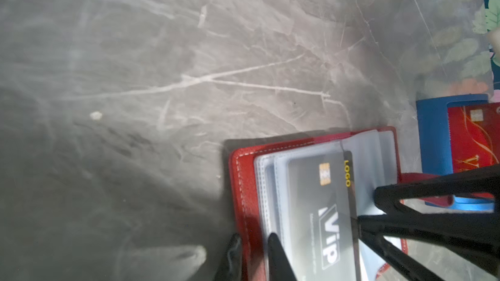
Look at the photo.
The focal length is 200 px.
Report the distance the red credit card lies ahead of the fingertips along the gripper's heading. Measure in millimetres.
about 111 millimetres
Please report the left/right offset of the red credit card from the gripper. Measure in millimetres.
right 217 millimetres
